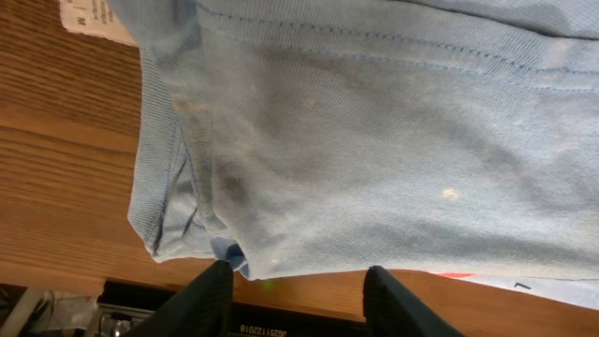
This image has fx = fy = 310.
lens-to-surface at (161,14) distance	4 in
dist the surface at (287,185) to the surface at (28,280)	12 in
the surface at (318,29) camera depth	4 in
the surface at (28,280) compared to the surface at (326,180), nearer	the surface at (326,180)
